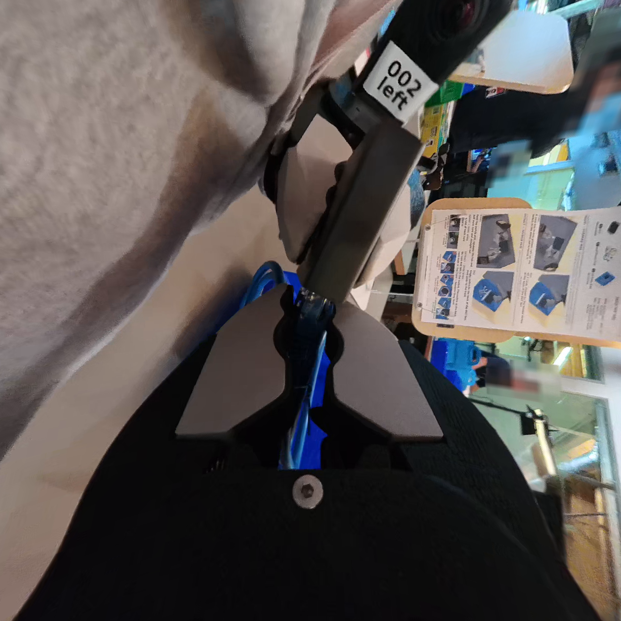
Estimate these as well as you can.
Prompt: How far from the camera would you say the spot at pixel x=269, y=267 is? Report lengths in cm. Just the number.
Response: 20.3

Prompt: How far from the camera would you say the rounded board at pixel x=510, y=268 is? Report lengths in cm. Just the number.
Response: 61.1

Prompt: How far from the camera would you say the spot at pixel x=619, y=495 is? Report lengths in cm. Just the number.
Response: 260.5

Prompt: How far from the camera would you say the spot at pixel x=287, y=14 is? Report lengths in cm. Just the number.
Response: 5.7

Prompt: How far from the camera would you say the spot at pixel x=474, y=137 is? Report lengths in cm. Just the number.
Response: 164.8

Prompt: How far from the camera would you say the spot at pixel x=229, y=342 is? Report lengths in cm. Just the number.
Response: 9.3

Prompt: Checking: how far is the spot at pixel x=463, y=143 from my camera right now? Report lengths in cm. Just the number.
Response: 169.6

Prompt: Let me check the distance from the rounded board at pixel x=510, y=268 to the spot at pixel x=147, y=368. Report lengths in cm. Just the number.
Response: 74.0

